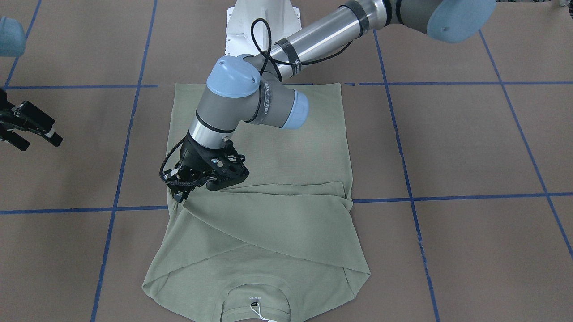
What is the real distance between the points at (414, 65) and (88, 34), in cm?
112.4
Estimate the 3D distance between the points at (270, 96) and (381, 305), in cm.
56.2
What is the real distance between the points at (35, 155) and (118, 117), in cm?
23.6
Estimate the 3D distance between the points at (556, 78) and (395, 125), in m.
0.630
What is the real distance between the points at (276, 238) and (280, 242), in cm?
1.3
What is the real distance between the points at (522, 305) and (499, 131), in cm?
50.3
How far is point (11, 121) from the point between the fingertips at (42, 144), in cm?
8.6
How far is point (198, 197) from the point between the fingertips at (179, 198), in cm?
13.7
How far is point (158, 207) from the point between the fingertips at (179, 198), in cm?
18.2
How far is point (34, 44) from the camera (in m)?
1.018
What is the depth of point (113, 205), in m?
0.813
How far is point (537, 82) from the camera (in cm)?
106.4
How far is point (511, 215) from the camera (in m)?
0.849
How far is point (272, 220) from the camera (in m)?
0.809
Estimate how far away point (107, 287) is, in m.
0.730
